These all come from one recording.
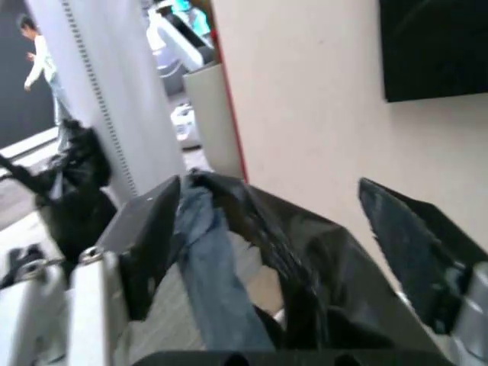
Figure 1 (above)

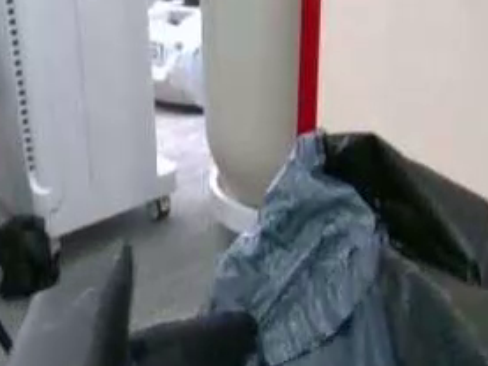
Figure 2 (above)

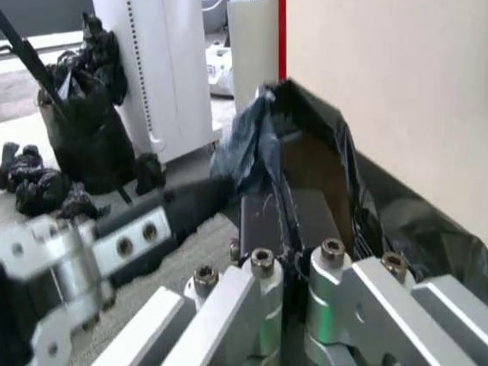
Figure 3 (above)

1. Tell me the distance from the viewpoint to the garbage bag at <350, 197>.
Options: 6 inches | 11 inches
6 inches
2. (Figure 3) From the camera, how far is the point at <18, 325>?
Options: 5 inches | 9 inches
5 inches
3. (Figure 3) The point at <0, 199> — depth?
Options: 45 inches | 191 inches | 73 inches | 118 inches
45 inches
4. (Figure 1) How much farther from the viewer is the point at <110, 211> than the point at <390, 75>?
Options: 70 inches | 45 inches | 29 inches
29 inches
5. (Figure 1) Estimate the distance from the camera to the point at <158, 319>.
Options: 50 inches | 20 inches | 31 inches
31 inches
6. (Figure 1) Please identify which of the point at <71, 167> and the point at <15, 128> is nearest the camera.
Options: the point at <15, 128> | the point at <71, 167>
the point at <71, 167>
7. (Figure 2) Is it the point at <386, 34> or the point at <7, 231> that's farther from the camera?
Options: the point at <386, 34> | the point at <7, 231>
the point at <7, 231>
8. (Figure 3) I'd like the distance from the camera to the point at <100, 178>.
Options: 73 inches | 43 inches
43 inches
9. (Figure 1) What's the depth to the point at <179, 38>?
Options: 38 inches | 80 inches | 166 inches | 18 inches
80 inches
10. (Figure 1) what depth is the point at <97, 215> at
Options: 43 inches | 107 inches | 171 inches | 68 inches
43 inches
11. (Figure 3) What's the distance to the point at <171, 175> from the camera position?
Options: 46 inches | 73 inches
46 inches
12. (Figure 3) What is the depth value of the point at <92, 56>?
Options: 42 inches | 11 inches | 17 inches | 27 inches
42 inches
